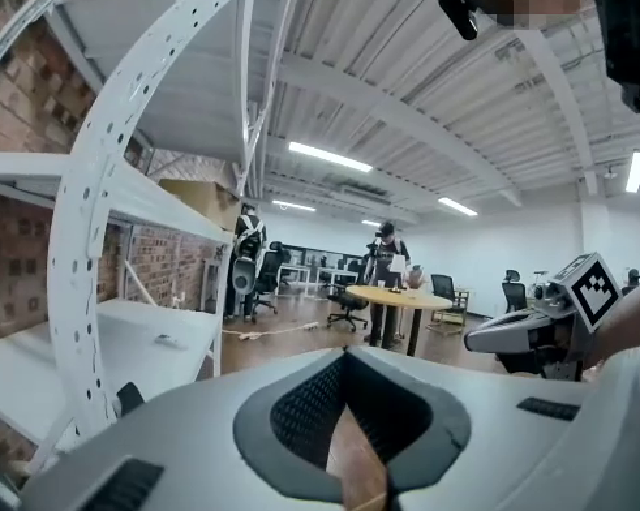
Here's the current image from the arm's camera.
[request] What's the z-distance of the spot at 434,131 from the camera, in m? Reply in plain English.
[reply] It's 1.98 m away.
[request] For this image, determine the depth of the spot at 284,150. [m] Reply in plain English.
[reply] Looks like 3.05 m.
[request] Need to know the nearer one: the spot at 321,260 or the spot at 422,129. Reply in plain English.
[reply] The spot at 422,129 is closest.
[request] How distant is the spot at 284,330 from the spot at 409,131, in m? Reply in plain English.
[reply] I get 2.88 m.
[request] Which one's nearer, the spot at 284,330 or the spot at 409,131? Reply in plain English.
[reply] The spot at 409,131 is closest.
